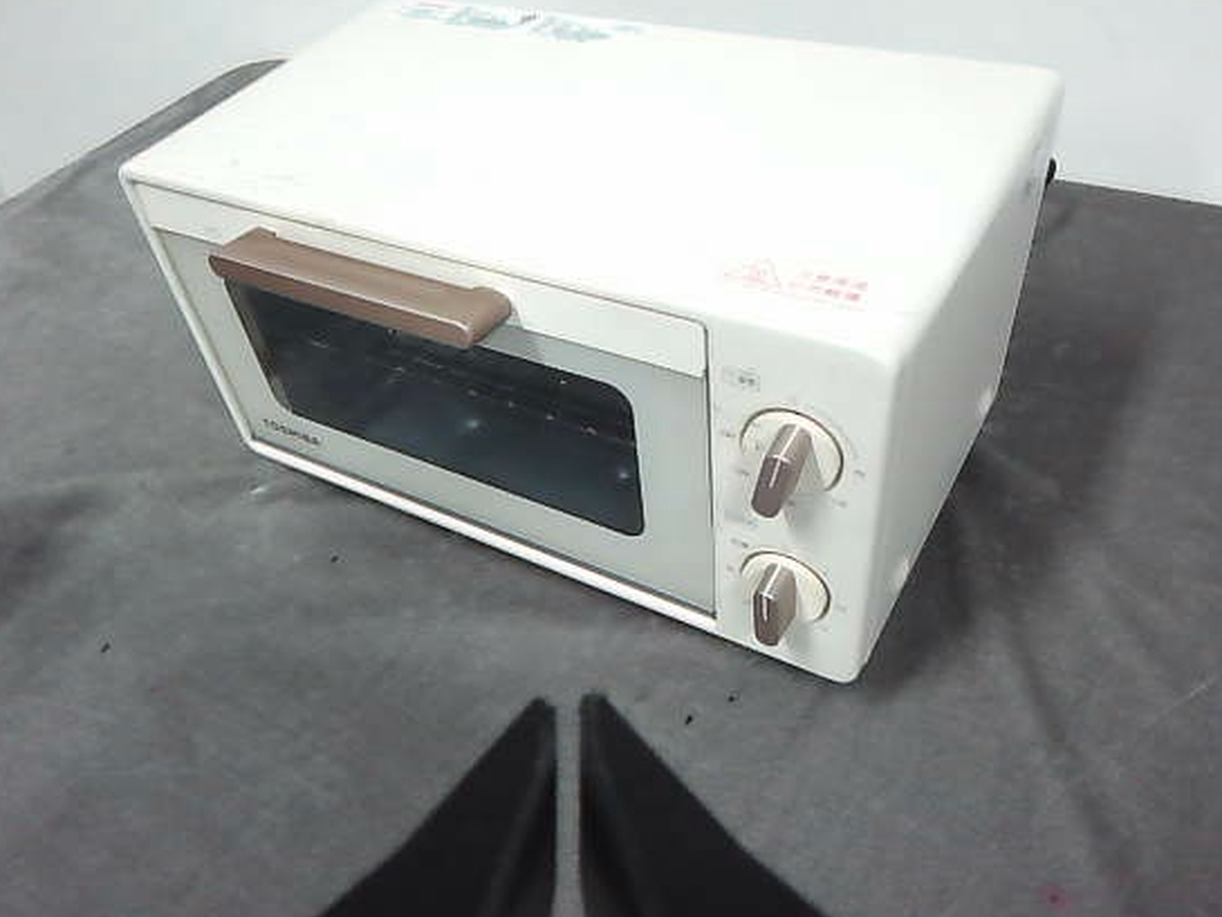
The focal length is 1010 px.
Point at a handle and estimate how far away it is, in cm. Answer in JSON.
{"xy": [433, 310], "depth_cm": 38.0}
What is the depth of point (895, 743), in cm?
44.1
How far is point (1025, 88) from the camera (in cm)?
41.1
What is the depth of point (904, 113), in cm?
41.0
